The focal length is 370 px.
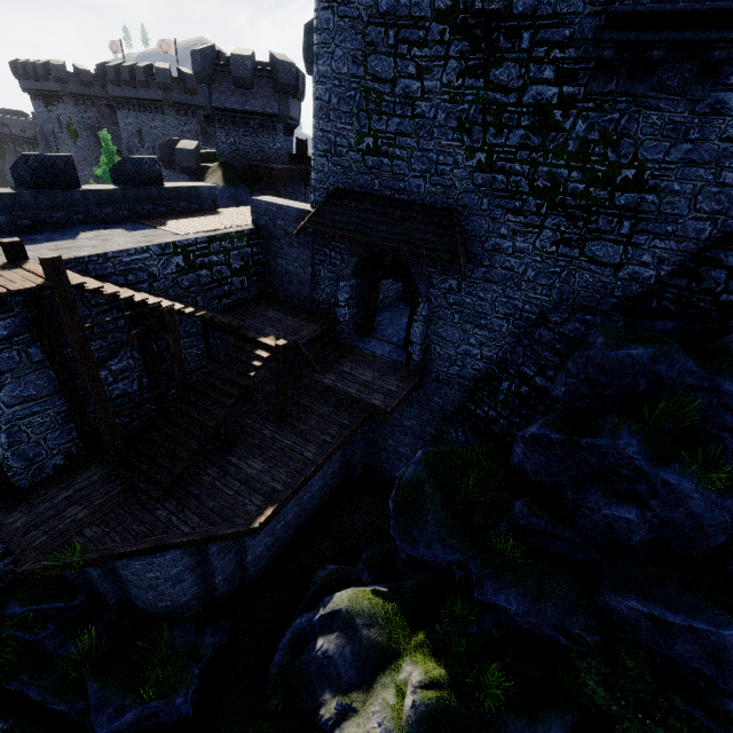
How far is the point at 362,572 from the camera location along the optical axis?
11.4 m

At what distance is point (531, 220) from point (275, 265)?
9.72m

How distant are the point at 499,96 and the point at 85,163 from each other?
6231 cm

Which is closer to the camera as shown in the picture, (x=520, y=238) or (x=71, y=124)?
(x=520, y=238)

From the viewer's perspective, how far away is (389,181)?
11430 millimetres

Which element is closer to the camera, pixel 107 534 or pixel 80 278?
pixel 80 278

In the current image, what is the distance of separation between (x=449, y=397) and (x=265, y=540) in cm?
804

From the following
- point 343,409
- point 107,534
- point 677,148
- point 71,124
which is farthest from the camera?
point 71,124

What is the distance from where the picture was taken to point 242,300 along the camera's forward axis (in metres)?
15.1

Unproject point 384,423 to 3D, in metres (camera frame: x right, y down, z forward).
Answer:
(0.76, 2.42, 15.66)

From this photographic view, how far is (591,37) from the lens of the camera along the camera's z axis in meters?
7.96

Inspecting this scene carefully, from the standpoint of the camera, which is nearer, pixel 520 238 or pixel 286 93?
pixel 520 238

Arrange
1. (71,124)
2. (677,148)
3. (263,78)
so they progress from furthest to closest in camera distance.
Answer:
(71,124) > (263,78) > (677,148)

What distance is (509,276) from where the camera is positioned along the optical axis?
10812 millimetres

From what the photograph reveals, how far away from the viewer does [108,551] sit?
29.9 feet

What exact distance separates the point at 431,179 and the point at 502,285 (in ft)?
12.4

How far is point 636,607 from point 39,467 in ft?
50.2

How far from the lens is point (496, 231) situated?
10492mm

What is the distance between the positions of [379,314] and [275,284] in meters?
5.04

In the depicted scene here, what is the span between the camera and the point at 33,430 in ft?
33.0

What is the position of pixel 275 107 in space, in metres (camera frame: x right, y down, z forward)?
(-6.57, -18.71, 26.44)

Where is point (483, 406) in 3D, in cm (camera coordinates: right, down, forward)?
(397, 134, 1240)

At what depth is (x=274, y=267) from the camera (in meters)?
15.2
